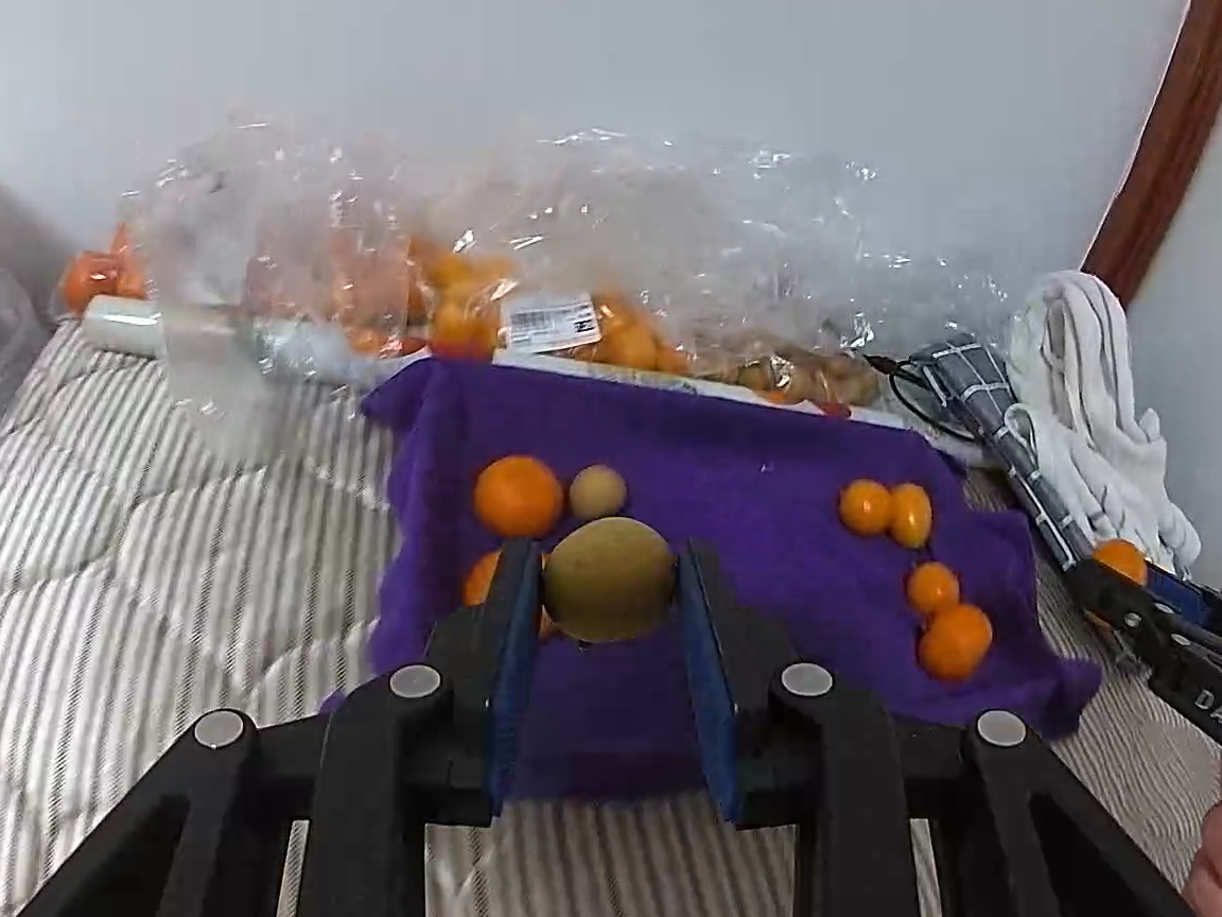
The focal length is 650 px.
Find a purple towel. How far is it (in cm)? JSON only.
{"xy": [750, 480], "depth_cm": 37.8}
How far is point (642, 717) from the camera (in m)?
0.239
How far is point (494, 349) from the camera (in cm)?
36.4
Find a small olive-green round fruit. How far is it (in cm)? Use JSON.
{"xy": [608, 581], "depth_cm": 11.3}
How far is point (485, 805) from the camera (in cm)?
6.3
